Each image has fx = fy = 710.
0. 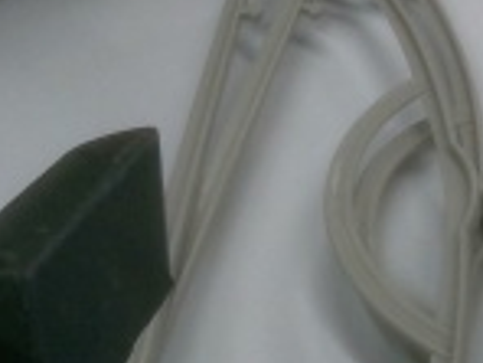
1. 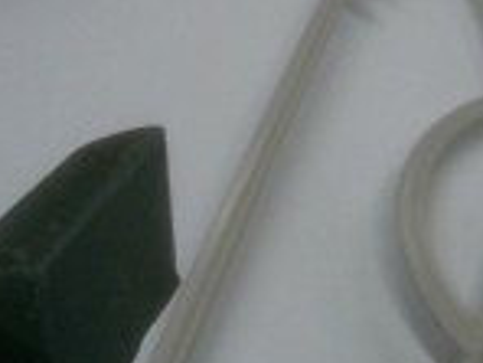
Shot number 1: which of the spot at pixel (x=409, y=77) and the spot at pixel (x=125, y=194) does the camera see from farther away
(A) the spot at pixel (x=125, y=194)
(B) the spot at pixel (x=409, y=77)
B
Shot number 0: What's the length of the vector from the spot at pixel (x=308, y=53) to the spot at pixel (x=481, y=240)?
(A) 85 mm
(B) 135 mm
B
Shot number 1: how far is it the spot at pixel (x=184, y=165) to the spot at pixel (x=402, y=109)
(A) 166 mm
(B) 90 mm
B
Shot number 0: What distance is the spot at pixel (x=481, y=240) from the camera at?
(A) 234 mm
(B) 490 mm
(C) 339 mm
A
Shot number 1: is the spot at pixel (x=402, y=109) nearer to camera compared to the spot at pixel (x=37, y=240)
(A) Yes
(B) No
B
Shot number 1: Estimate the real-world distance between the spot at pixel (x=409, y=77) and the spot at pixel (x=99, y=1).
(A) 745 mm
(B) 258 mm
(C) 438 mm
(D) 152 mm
D
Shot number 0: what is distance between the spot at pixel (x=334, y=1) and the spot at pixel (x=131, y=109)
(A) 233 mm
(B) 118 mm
B
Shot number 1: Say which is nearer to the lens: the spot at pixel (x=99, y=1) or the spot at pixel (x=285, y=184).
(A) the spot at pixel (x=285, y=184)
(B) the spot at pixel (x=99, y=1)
A
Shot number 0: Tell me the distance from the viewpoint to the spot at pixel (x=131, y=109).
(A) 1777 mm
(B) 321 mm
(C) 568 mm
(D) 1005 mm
B
